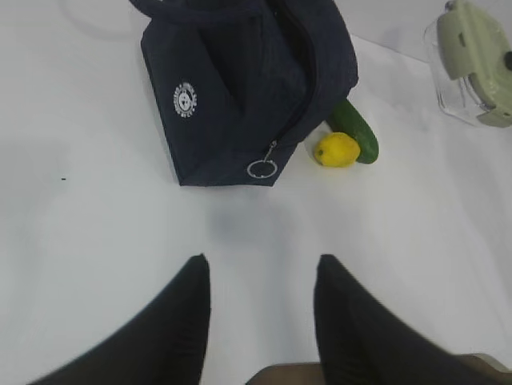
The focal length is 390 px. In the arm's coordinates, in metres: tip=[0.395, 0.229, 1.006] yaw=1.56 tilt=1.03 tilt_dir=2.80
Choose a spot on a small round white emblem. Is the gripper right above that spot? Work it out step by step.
Small round white emblem: at (185, 99)
Spot straight below the gripper: (104, 381)
Gap right in the picture ~ 0.014 m
Gap up in the picture ~ 0.247 m
Picture right, in the arm's axes = (cos(yaw), sin(yaw)) = (cos(1.56), sin(1.56)) = (0.011, 1.000)
Picture up, in the arm's axes = (-sin(yaw), cos(yaw)) = (-1.000, 0.011)
Move = gap right * picture right + gap up * picture up = 0.014 * (0.011, 1.000) + 0.247 * (-1.000, 0.011) = (-0.247, 0.017) m
Goal = tip + move = (0.395, 0.229) + (-0.247, 0.017) = (0.148, 0.246) m
Length of the move = sqrt((-0.247)**2 + 0.017**2) = 0.248 m
Lined up (within 0.02 m)? 0.248 >= 0.02, so no
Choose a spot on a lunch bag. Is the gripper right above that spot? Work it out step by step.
Lunch bag: at (240, 89)
Spot straight below the gripper: (104, 381)
Gap right in the picture ~ 0.041 m
Gap up in the picture ~ 0.208 m
Picture right, in the arm's axes = (cos(yaw), sin(yaw)) = (cos(1.56), sin(1.56)) = (0.011, 1.000)
Picture up, in the arm's axes = (-sin(yaw), cos(yaw)) = (-1.000, 0.011)
Move = gap right * picture right + gap up * picture up = 0.041 * (0.011, 1.000) + 0.208 * (-1.000, 0.011) = (-0.208, 0.043) m
Goal = tip + move = (0.395, 0.229) + (-0.208, 0.043) = (0.187, 0.272) m
Length of the move = sqrt((-0.208)**2 + 0.043**2) = 0.212 m
Lined up (within 0.02 m)? 0.212 >= 0.02, so no
